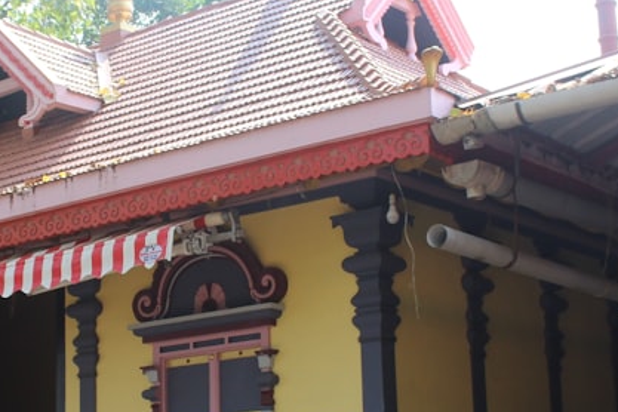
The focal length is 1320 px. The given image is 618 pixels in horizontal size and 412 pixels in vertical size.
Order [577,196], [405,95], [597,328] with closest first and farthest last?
1. [405,95]
2. [577,196]
3. [597,328]

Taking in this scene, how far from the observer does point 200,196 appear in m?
8.05

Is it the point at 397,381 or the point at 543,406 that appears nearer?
the point at 397,381

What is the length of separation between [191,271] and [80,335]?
1.06 m

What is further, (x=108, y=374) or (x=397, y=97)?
(x=108, y=374)

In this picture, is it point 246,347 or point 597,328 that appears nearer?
point 246,347

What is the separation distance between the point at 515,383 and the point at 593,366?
1495 mm

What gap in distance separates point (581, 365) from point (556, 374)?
0.65 metres

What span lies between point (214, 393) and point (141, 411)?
0.66 metres

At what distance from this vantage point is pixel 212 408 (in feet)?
28.2

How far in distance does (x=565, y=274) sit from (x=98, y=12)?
848 inches

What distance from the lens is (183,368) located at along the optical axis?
8.82m

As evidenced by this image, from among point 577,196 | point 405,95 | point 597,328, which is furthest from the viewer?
point 597,328

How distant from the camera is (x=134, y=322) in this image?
9069mm

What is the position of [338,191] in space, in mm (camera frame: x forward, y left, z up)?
(8222, -179, 86)

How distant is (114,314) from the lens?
9218 mm

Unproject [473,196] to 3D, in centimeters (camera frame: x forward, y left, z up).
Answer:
(754, -91, 5)

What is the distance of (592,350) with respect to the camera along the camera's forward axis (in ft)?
35.3

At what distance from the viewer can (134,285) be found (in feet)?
30.0

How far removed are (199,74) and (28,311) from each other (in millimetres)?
3823

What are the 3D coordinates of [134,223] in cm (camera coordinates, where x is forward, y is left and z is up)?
(878, 117, -11)

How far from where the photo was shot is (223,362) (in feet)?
28.3

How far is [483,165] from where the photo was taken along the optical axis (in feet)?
24.3
